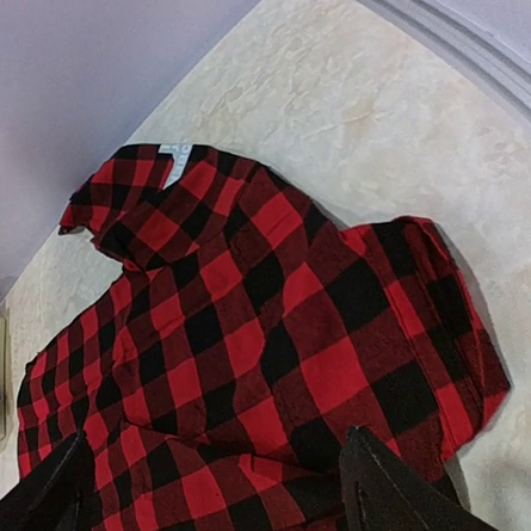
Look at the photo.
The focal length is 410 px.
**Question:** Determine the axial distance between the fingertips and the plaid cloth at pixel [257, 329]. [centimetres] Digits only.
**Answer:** 21.3

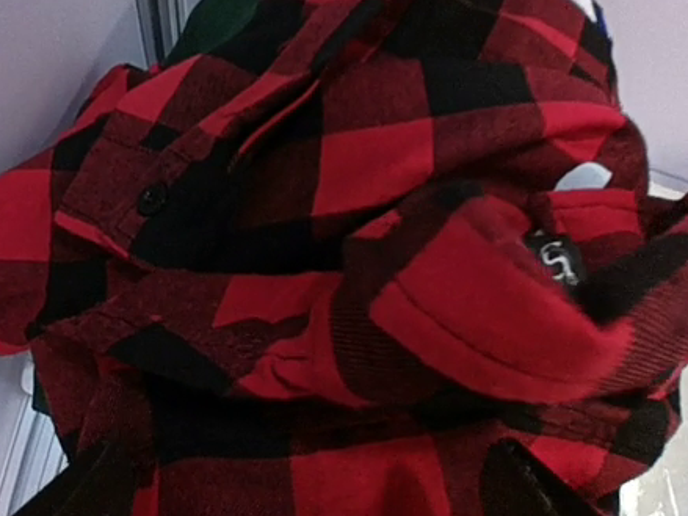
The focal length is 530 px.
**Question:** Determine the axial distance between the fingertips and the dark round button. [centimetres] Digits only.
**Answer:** 9.8

